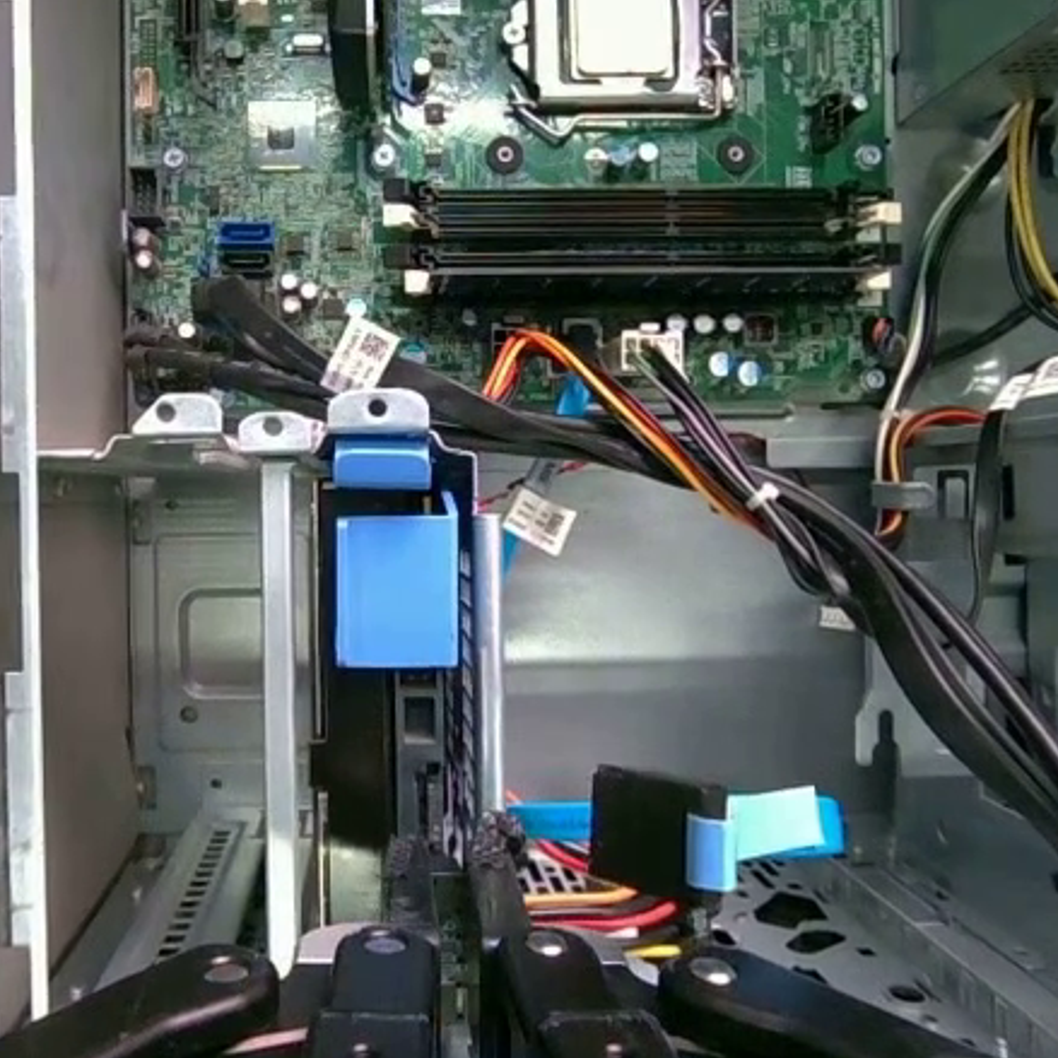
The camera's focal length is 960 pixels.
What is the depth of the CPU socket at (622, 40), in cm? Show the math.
Real size ≈ 7.3 cm
Edges: (505, 45), (731, 37)
Size in pixels = √((731 − 505)² + (45 − 37)²) = 226 px
Distance from the camera = focal length × real size ÷ size in pixels = 960 × 7.3 ÷ 226 = 31.0 cm
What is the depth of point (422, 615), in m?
0.163
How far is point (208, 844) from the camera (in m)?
0.284
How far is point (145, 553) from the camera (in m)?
0.314
